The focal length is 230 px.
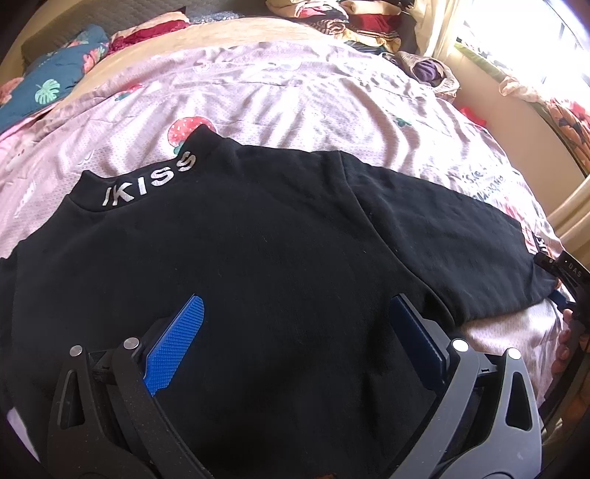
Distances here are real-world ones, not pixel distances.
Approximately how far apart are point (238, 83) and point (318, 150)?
205mm

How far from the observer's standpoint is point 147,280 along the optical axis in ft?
0.390

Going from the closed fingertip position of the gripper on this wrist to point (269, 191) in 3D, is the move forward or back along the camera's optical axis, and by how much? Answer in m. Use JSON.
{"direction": "forward", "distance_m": 0.032}

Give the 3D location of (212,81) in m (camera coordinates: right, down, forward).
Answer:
(-0.133, -0.246, 0.288)

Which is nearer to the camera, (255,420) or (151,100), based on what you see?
(255,420)

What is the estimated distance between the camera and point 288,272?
137 millimetres

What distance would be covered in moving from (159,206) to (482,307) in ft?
0.832

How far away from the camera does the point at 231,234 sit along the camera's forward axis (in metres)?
0.142

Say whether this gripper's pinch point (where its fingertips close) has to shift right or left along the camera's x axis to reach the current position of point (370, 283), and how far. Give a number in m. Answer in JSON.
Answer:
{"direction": "right", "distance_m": 0.049}

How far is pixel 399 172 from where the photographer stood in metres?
0.211

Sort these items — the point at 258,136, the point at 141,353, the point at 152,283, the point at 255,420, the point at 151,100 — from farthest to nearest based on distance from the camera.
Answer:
the point at 151,100 > the point at 258,136 > the point at 152,283 > the point at 255,420 > the point at 141,353

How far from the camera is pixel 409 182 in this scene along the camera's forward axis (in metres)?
0.199

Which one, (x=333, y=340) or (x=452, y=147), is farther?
(x=452, y=147)

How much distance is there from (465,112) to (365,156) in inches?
60.33

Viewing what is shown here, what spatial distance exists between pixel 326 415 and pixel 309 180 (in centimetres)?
16.1

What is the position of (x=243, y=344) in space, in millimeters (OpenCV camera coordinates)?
(-28, 60, 113)

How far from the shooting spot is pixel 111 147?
18.2cm

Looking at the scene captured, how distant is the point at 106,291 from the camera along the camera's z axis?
4.31 inches

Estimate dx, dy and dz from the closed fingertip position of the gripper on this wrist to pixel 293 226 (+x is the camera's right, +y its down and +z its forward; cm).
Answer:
(0.0, -4.0, 2.1)

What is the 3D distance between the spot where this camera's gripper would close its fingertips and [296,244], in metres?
0.032

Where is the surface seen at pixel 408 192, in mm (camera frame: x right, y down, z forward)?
(105, -40, 190)

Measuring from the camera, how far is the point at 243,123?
0.746ft

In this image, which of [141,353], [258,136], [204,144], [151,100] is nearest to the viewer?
[141,353]

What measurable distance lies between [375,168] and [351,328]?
148mm

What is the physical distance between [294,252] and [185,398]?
0.371ft

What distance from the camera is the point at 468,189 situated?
0.218 m
